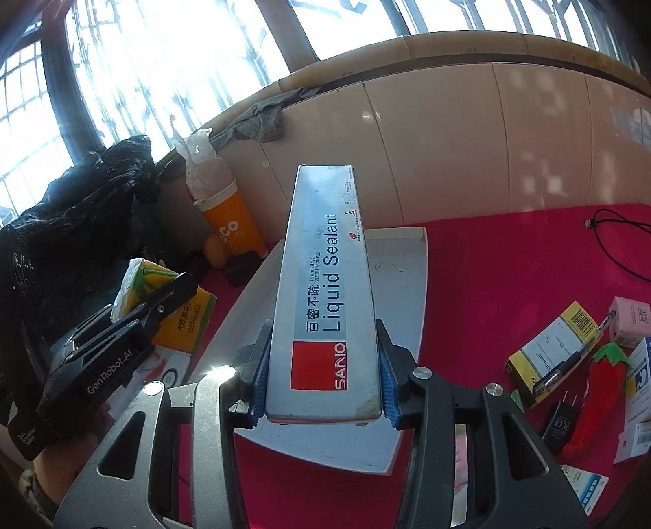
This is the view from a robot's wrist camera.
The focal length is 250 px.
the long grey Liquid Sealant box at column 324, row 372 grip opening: 1.6 in
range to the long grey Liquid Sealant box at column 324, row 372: 3.4 in
